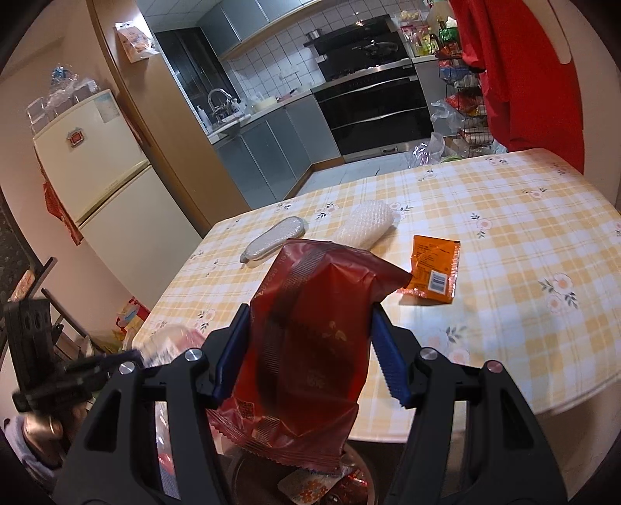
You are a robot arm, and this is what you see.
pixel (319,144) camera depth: 212.3 centimeters.
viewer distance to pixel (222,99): 181.7 centimeters.
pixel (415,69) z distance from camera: 131.1 centimeters.
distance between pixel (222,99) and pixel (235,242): 189.6 centimeters.
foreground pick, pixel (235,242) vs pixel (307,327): Pixel (307,327).
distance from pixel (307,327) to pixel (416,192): 47.1 centimeters.
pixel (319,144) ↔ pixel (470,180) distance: 191.1 centimeters.
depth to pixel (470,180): 42.9 centimeters.
